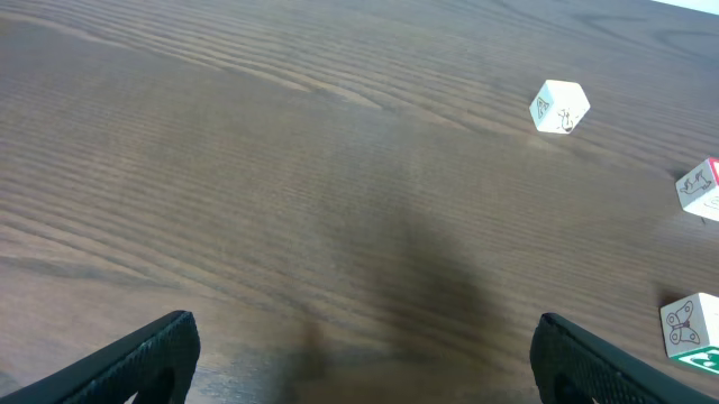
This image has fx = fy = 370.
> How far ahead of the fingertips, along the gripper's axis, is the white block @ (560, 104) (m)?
0.22 m
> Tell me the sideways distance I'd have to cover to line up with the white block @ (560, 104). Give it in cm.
16 cm to the right
